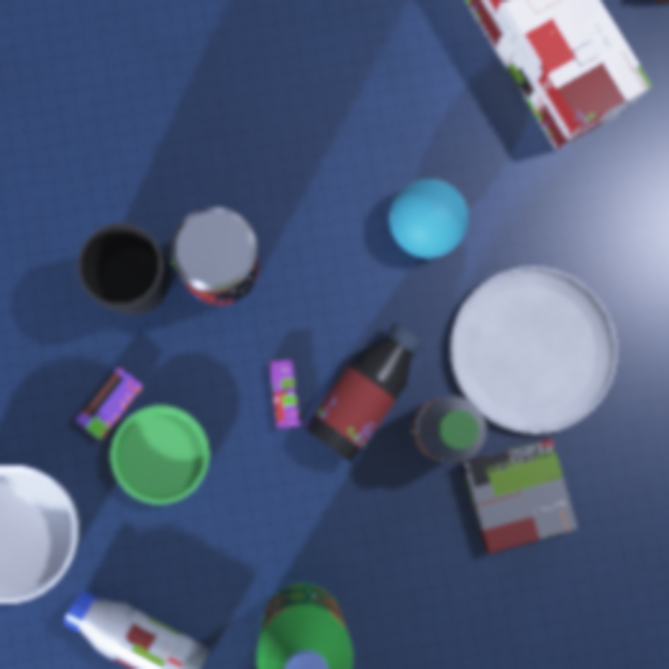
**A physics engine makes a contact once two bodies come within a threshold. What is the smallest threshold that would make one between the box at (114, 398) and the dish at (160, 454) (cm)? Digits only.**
0.8

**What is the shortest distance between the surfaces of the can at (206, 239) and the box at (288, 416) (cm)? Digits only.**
6.1

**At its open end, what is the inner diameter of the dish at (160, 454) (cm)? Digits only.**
7.5

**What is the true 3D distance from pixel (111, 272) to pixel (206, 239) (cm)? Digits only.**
14.8

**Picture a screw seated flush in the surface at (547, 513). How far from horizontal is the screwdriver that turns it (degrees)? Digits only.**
90

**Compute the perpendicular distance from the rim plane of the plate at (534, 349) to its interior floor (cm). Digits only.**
1.3

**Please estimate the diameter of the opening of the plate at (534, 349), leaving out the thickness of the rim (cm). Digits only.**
14.0

